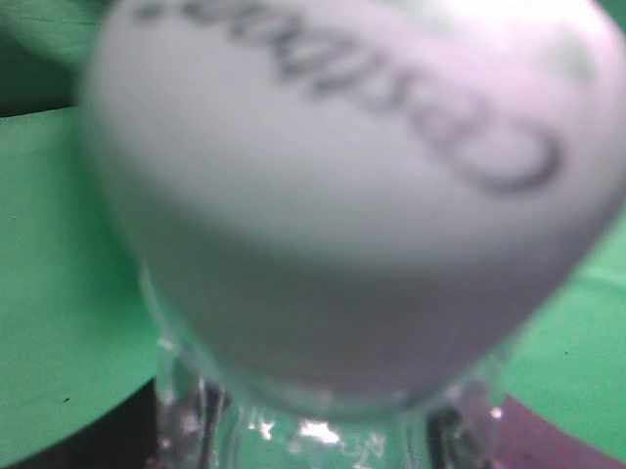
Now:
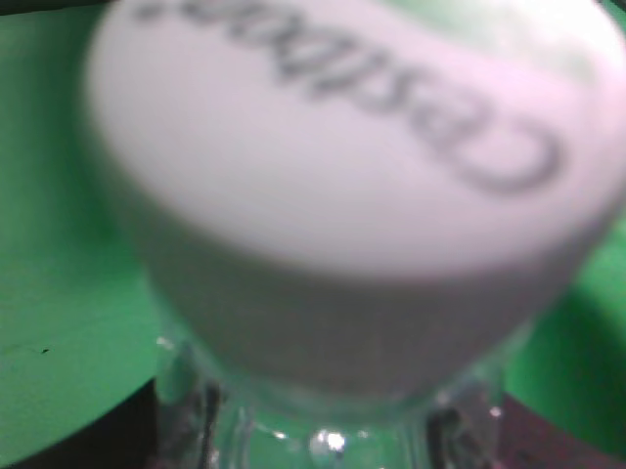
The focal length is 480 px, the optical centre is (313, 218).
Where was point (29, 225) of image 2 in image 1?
[54, 288]
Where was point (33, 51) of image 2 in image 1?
[61, 139]
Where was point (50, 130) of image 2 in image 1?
[74, 206]
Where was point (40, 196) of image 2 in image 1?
[64, 263]
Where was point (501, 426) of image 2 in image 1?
on the gripper
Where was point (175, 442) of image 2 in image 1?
on the gripper
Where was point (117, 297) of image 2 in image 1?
[130, 350]
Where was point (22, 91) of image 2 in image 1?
[51, 173]
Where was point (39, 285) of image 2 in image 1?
[61, 341]
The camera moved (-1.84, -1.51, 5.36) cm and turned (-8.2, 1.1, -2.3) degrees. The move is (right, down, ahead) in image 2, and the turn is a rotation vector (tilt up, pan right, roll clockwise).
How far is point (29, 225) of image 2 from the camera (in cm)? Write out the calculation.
In image 1: (54, 288)
Lens distortion: small
With the camera's turn undone = (54, 288) rotated by (8.2, -1.1, 2.3) degrees = (43, 209)
Parallax in y = 209 − 225 = -16 px
Pixels from centre = 209 − 218 = -9 px
Depth = (focal length × move down − pixels from centre × move ahead) ÷ parallax = (480 × (-1.51) − (-9) × 5.36) ÷ (-16) = (-724.8 − (-48.24)) ÷ (-16) = -676.56 ÷ (-16) = 42.3 cm
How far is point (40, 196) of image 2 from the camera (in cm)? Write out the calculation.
In image 1: (64, 263)
Lens distortion: small
With the camera's turn undone = (64, 263) rotated by (8.2, -1.1, 2.3) degrees = (52, 184)
Parallax in x = 52 − 40 = 12 px
Pixels from centre = 52 − 313 = -261 px
Depth = (focal length × move right − pixels from centre × move ahead) ÷ parallax = (480 × (-1.84) − (-261) × 5.36) ÷ 12 = (-883.2 − (-1398.96)) ÷ 12 = 515.76 ÷ 12 = 43.0 cm
